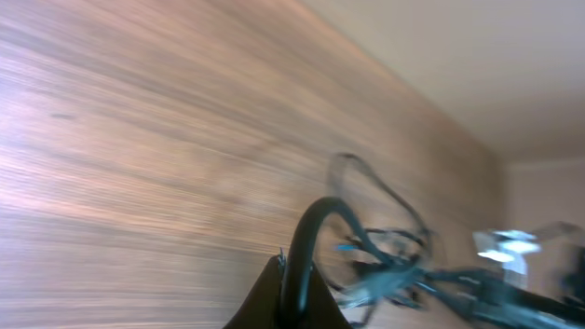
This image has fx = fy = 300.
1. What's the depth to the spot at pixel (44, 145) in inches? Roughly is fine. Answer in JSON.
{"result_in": 10}
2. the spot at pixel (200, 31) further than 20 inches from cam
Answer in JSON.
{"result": false}
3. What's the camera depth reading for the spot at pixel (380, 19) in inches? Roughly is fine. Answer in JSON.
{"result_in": 19}
